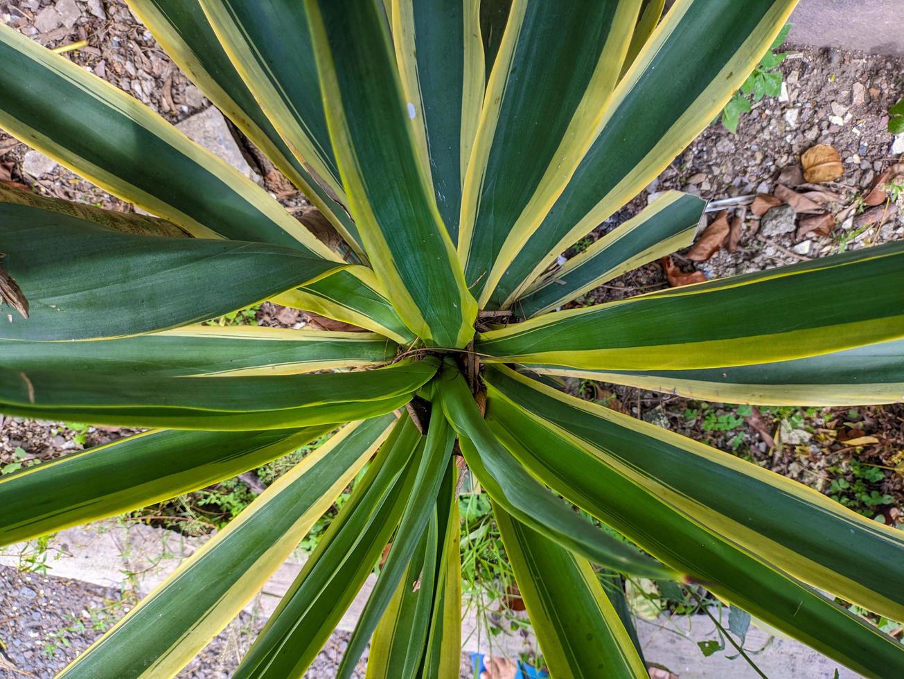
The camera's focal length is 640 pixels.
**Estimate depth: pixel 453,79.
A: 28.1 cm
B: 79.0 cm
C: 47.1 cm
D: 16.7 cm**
C

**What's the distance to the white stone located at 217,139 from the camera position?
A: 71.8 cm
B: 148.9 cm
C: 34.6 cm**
A

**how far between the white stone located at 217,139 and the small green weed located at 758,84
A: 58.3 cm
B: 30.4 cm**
A

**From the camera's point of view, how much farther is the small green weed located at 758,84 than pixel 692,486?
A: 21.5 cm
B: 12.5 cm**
A

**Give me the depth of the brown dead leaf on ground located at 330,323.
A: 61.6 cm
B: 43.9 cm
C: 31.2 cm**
A

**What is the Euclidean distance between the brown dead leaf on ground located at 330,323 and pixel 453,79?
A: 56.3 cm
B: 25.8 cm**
B

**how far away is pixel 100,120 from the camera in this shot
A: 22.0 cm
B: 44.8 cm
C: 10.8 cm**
B

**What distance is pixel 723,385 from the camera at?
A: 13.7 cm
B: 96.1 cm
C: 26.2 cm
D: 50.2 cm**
D

